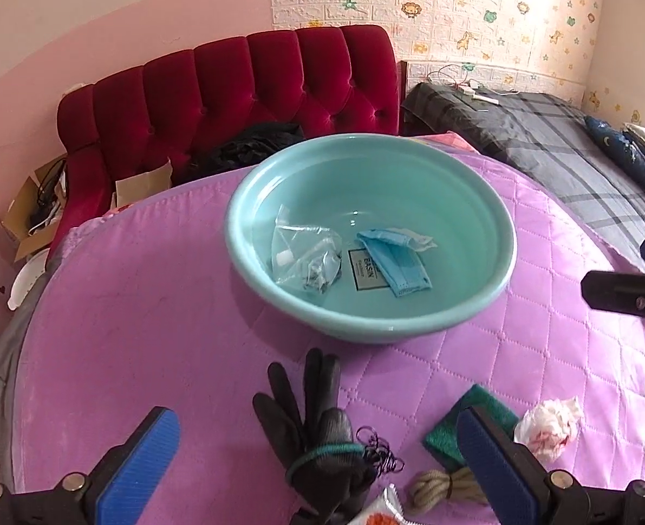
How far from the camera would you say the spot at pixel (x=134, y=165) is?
38.5 inches.

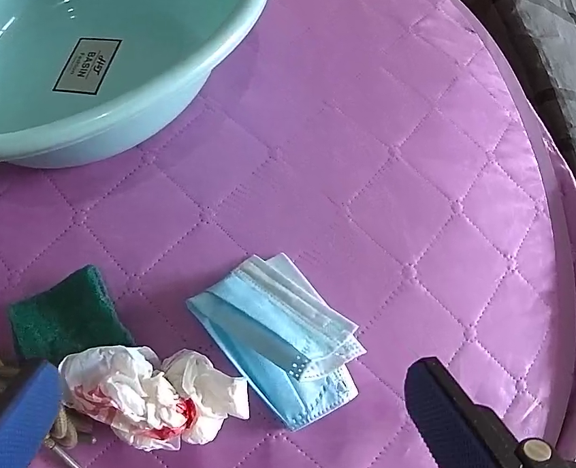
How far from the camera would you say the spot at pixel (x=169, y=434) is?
6.9 inches.

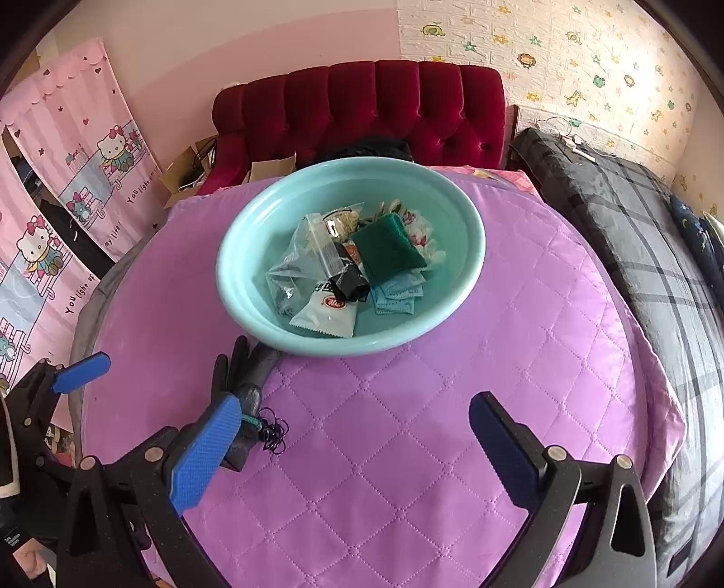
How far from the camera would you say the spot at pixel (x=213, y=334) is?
12.6 inches.

